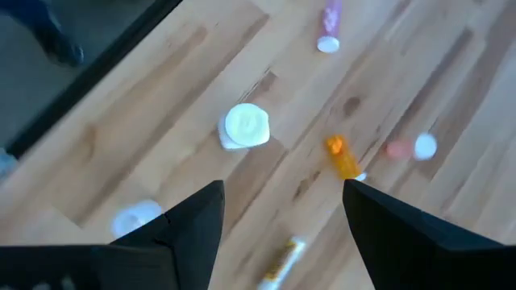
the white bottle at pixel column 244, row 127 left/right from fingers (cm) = left by 2.8
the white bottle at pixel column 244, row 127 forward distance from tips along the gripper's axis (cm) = 13.3
